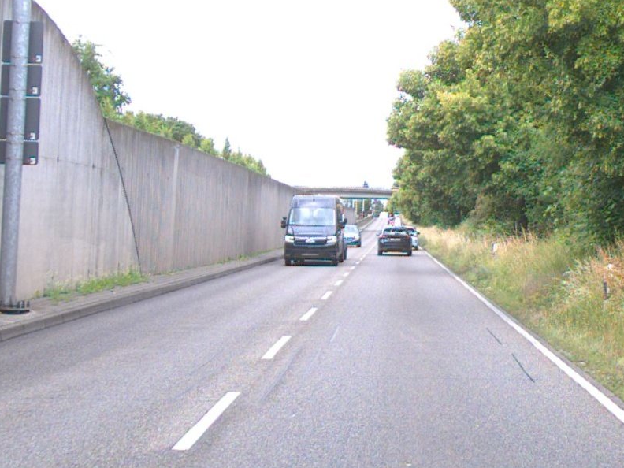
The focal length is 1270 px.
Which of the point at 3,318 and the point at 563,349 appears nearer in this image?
the point at 563,349

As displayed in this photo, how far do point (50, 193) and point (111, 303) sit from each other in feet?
6.84

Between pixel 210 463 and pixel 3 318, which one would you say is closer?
pixel 210 463

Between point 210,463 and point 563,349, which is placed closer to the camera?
point 210,463

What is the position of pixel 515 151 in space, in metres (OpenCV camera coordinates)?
(6.42, -2.48, 39.79)

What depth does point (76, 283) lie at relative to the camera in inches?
944

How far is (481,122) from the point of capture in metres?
40.4

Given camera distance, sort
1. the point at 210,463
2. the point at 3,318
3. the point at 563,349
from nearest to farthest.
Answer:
1. the point at 210,463
2. the point at 563,349
3. the point at 3,318

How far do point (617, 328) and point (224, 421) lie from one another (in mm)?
7843

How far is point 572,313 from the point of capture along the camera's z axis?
60.3ft

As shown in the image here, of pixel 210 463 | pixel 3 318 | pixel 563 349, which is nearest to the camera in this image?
pixel 210 463

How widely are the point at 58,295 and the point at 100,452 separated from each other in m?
13.2

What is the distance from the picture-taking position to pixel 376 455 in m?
8.54

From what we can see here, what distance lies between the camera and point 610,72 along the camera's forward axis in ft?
69.5

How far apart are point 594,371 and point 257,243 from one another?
40129 mm

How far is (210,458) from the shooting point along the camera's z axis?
853 cm

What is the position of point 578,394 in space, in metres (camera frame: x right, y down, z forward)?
(2.47, 1.42, 11.65)

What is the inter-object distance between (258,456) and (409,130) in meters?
34.9

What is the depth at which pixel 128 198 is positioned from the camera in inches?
1103

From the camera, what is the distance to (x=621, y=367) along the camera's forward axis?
13.5 m

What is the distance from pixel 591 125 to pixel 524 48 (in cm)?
188

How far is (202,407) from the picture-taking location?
10817 millimetres

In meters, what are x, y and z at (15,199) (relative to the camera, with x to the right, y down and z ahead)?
(-4.29, -0.48, 18.94)
